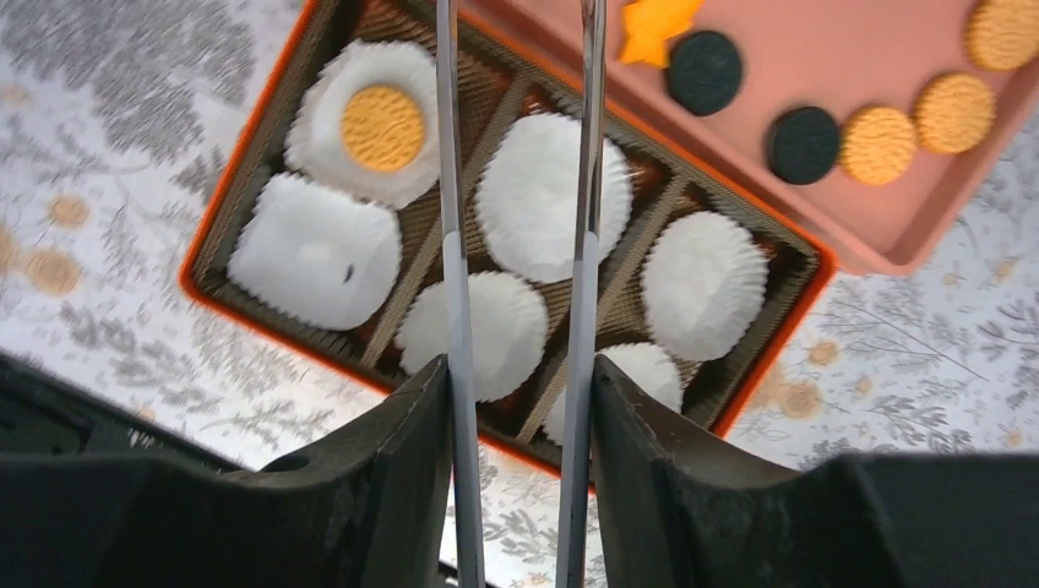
Without touching the camera, which way should the pink tray at (838,55) be moved sideways so that it's centred horizontally in the frame? left
Is the black cookie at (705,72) narrow enough to fit between gripper fingers that open to 2.7 centimeters? no
Looking through the camera, how would the black cookie at (705,72) have to move, left/right, up/down and forward/back, to end up at the pink tray at (838,55)? Answer in centimeters. right: 8.9 / up: 1.9 / forward: 1.9
